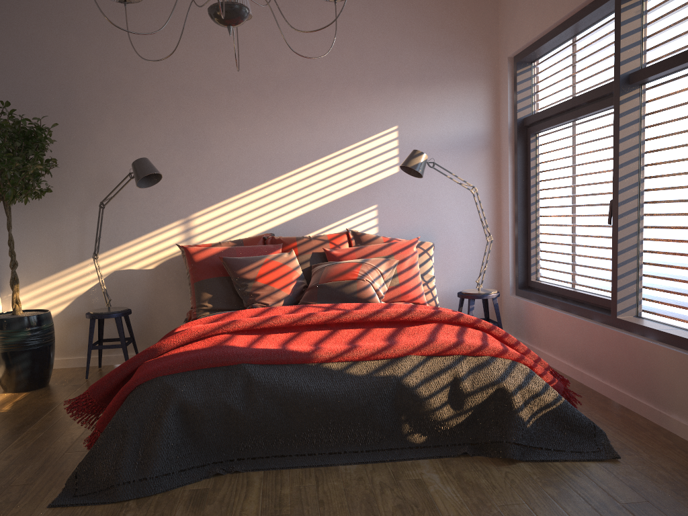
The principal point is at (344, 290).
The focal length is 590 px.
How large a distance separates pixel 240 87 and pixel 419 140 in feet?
5.00

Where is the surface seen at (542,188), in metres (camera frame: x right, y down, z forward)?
(1.56, -0.81, 4.68)

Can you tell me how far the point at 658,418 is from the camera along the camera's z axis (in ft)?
10.0

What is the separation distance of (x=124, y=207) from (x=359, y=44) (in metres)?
2.32

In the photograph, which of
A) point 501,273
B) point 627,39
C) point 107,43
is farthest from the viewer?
point 501,273

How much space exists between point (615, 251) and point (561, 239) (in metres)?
0.95

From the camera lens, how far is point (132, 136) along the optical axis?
15.6ft

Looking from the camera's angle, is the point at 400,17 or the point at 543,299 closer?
the point at 543,299

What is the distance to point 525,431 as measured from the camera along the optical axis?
271 centimetres

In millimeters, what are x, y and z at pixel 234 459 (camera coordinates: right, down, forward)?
(-506, 776, 2741)

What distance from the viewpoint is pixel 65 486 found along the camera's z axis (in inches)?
102

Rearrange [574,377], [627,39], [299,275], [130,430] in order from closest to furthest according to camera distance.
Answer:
[130,430] → [627,39] → [574,377] → [299,275]

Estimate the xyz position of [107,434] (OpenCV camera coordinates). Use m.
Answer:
(-1.04, 0.63, 2.62)

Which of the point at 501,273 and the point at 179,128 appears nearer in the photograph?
the point at 179,128

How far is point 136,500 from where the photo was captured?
2469mm

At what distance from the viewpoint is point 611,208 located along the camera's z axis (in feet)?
11.6

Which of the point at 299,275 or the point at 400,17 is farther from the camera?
the point at 400,17

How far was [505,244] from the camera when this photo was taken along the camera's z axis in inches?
199

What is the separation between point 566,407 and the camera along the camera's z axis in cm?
281

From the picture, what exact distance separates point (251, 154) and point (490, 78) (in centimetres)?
210

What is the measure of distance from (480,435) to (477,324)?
0.61 metres

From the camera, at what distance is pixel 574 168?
4.17m

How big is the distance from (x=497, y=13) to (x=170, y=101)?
2.77 m
